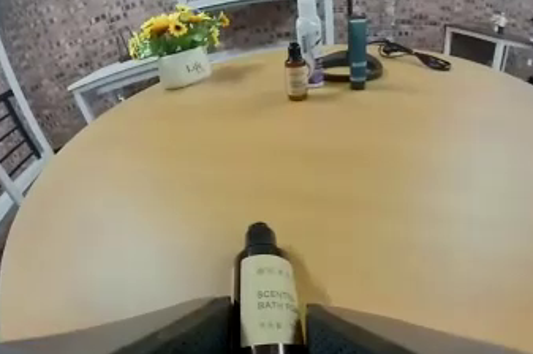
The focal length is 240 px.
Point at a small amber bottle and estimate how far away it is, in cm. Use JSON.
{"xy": [296, 70], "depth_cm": 32.0}
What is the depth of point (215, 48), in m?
2.047
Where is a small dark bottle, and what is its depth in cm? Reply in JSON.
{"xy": [268, 340], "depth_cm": 8.9}
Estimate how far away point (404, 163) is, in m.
0.205
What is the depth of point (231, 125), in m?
0.314
